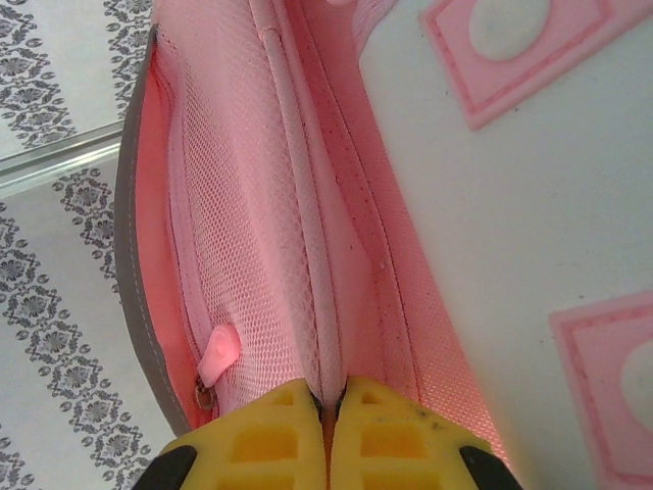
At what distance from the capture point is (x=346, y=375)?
0.274 feet

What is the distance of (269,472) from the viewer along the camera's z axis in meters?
0.058

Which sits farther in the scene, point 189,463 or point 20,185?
point 20,185

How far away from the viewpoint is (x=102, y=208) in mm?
637

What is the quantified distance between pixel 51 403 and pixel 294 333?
2.162 feet

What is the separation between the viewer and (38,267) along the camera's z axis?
23.23 inches

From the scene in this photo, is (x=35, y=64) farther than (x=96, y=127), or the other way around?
(x=96, y=127)

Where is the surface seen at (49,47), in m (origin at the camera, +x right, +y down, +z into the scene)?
(-0.286, -0.209, 0.410)

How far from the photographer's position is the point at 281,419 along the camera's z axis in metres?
0.072

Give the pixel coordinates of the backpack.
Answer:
[255, 205]

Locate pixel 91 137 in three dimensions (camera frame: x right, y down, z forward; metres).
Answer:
(-0.365, -0.174, 0.616)

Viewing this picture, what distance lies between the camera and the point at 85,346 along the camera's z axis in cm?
60.0

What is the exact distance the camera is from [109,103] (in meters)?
0.567

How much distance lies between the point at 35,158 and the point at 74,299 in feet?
0.710

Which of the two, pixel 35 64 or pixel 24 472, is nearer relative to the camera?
pixel 35 64

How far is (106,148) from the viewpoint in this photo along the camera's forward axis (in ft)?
2.075

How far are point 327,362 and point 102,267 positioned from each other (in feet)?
2.127
